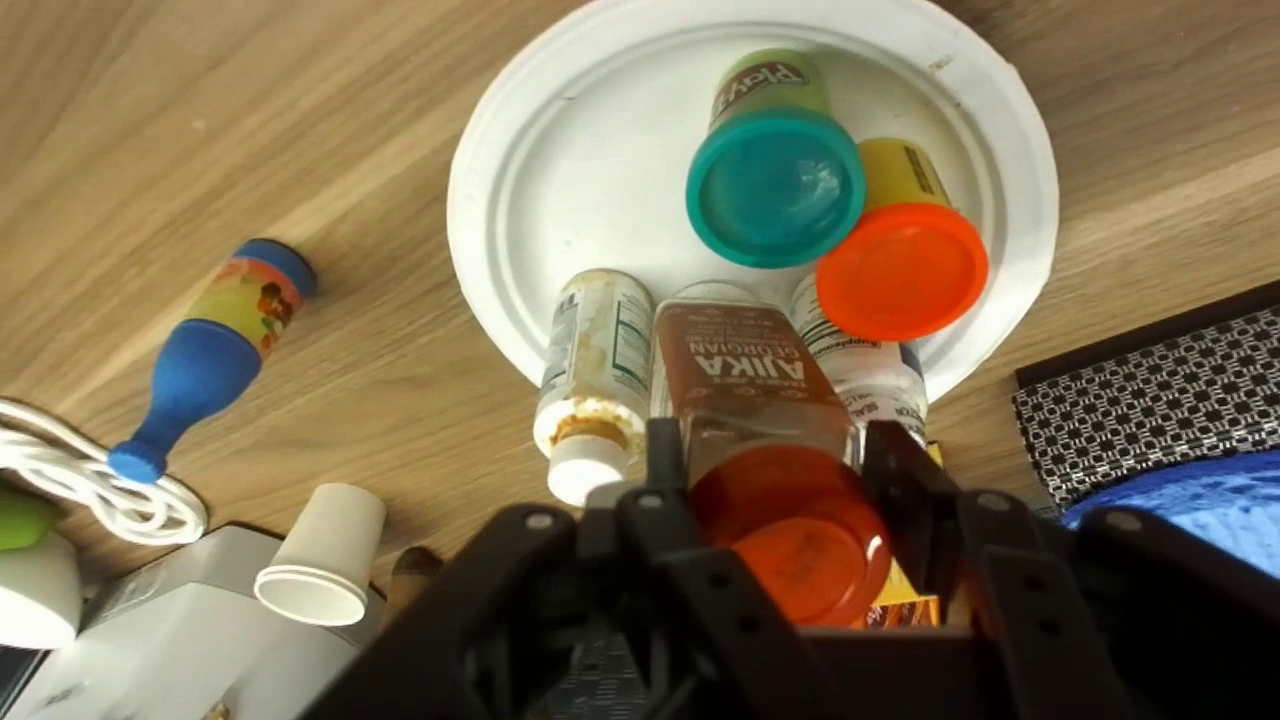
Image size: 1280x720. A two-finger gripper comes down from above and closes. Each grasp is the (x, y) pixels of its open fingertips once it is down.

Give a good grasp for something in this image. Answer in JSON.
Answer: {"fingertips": [[125, 370], [236, 424]]}

